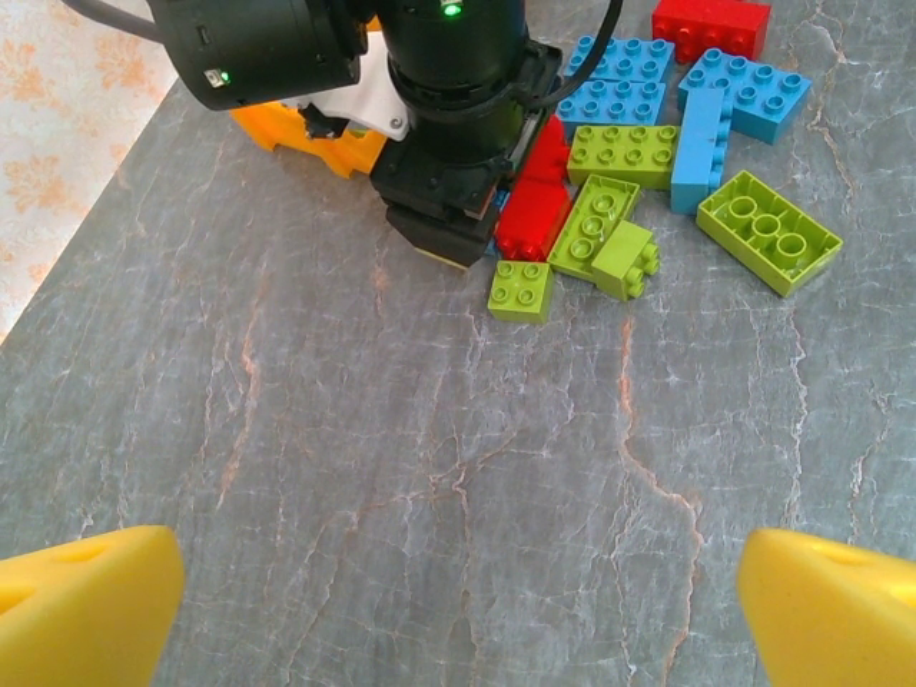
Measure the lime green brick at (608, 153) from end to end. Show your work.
Actual size ≈ 5.9 cm
Endpoints: (572, 151), (673, 158)
Apparent size = √((673 − 572)² + (158 − 151)²) = 101 px
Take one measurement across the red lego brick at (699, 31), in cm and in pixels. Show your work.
Actual size ≈ 6.4 cm
Endpoints: (653, 31), (766, 31)
Apparent size = 766 − 653 = 113 px
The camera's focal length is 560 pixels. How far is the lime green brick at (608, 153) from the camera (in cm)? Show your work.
Depth = focal length × actual size / apparent size = 560 × 5.9 / 101 = 32.7 cm
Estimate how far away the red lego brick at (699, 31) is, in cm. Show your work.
Depth = focal length × actual size / apparent size = 560 × 6.4 / 113 = 31.7 cm
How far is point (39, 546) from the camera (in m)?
0.413
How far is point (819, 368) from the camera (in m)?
0.277
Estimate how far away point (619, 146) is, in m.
0.337
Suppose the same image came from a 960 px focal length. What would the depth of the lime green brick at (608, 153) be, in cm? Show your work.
Depth = focal length × actual size / apparent size = 960 × 5.9 / 101 = 56.1 cm
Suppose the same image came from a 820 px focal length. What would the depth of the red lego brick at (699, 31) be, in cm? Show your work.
Depth = focal length × actual size / apparent size = 820 × 6.4 / 113 = 46.4 cm
